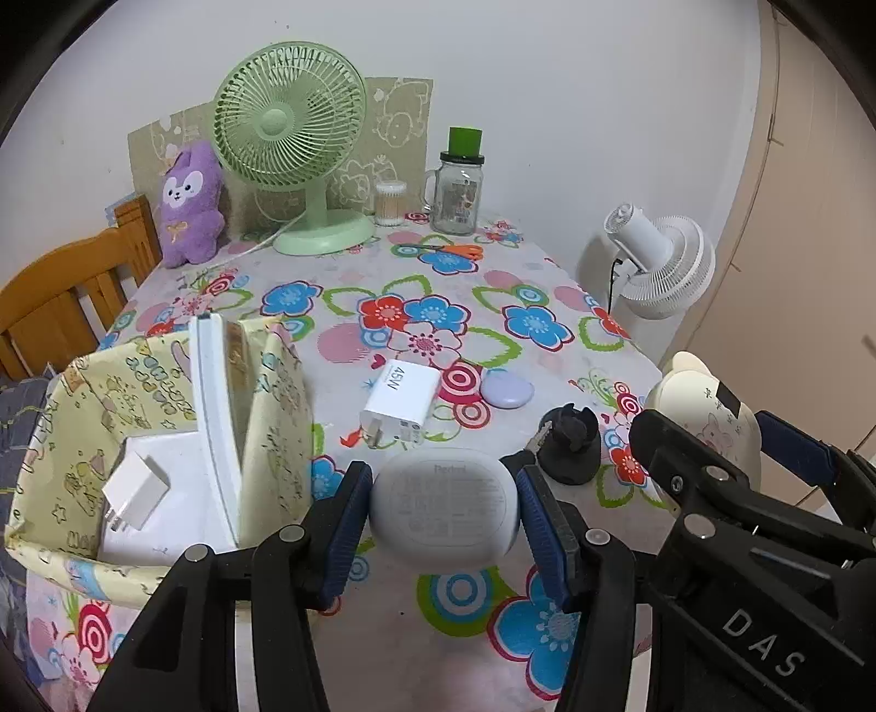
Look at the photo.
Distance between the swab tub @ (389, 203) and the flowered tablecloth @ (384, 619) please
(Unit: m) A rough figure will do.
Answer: Approximately 0.58 m.
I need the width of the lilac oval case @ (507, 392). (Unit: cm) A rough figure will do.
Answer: 5 cm, roughly.
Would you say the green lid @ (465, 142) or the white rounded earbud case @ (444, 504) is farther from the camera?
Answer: The green lid.
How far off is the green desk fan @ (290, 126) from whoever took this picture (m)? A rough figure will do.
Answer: Estimated at 0.28 m.
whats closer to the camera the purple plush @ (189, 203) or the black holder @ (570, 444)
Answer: Pretty sure it's the black holder.
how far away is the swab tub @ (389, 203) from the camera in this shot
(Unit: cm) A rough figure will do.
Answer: That's 52 cm.
